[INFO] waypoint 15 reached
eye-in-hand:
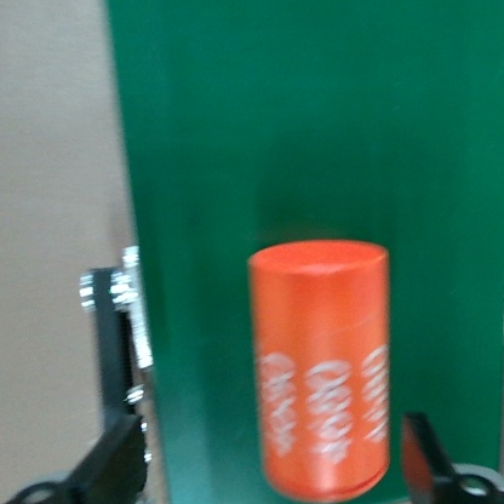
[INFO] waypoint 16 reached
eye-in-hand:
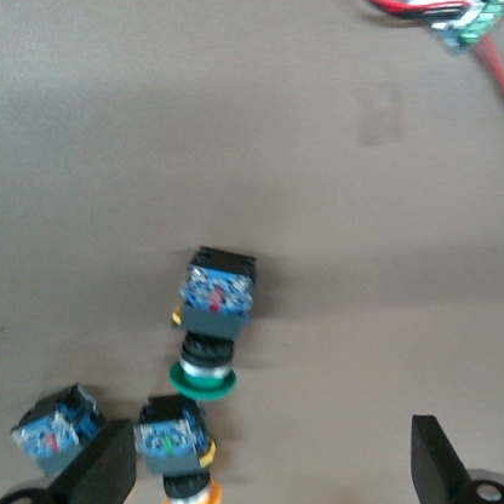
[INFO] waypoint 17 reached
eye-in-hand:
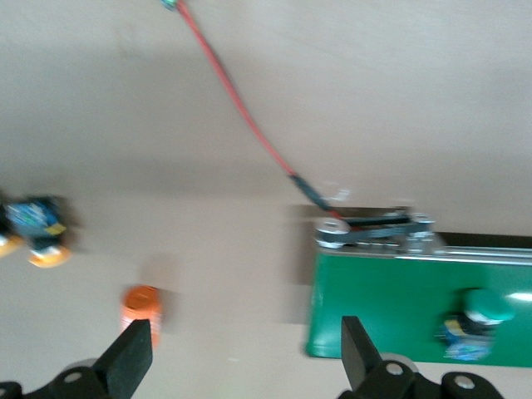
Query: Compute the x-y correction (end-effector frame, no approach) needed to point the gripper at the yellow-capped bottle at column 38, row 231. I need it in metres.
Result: 0.250 m to the left and 0.013 m up
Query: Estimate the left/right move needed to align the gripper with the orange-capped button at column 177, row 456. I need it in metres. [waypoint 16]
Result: 0.067 m to the left
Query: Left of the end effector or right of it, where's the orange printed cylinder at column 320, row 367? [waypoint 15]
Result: Right
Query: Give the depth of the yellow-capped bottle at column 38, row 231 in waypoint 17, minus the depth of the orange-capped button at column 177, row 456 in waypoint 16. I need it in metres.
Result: 0.078 m
